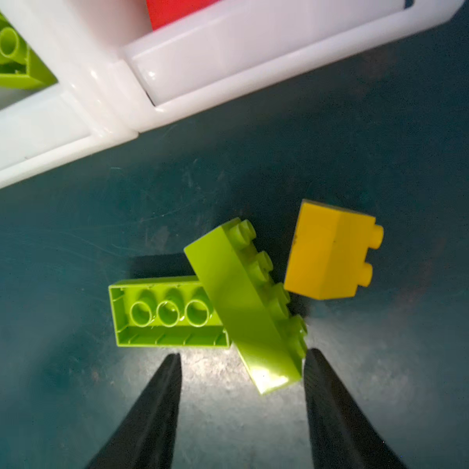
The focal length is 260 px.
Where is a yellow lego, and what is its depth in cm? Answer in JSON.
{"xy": [334, 233], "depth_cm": 9.4}
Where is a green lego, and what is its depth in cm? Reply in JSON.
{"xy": [266, 333], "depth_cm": 10.2}
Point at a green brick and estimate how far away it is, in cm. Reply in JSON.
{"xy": [162, 310], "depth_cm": 13.2}
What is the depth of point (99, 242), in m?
0.155
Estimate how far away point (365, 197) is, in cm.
11.8
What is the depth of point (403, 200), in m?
0.114
